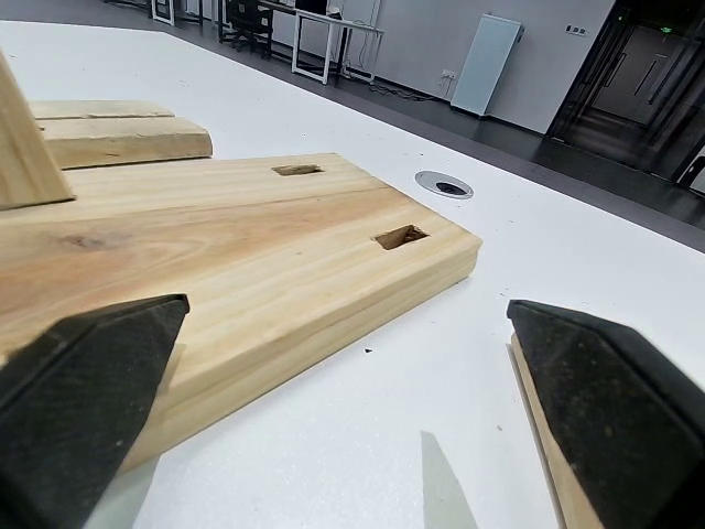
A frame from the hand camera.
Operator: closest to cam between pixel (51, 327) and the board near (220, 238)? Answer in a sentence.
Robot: That would be pixel (51, 327).
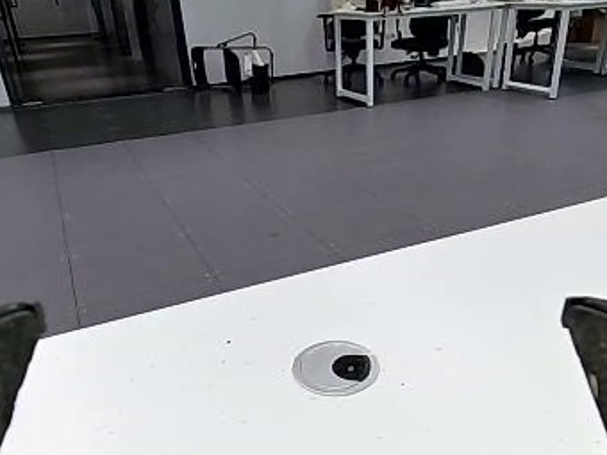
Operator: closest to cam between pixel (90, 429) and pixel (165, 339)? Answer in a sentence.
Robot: That would be pixel (90, 429).
